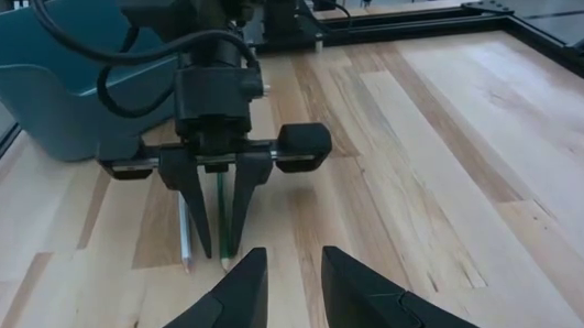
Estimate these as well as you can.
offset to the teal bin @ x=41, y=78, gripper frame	20 centimetres left, 4 centimetres up, 23 centimetres forward
